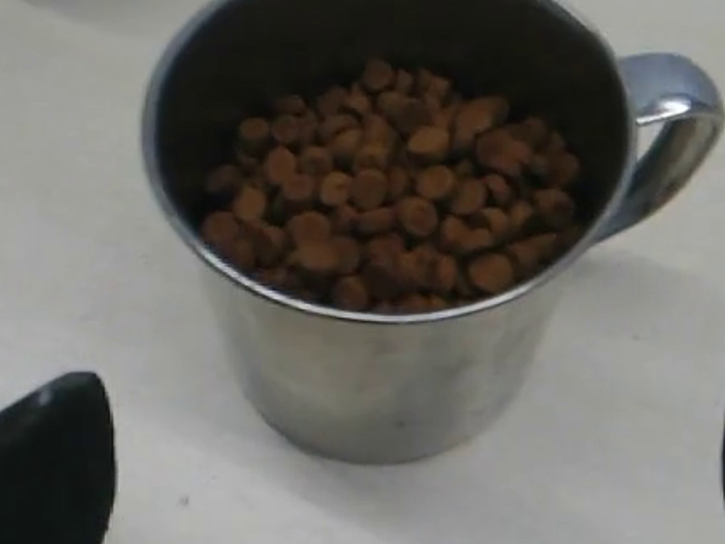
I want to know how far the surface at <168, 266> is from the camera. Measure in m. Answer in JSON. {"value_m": 0.215}
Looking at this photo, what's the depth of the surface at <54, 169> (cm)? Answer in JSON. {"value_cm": 23.2}
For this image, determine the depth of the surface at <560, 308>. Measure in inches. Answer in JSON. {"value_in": 8.2}
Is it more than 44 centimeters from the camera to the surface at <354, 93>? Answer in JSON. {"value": false}
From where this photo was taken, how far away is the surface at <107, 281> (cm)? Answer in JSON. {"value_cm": 21.3}
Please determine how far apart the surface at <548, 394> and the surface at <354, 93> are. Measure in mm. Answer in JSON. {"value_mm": 83}
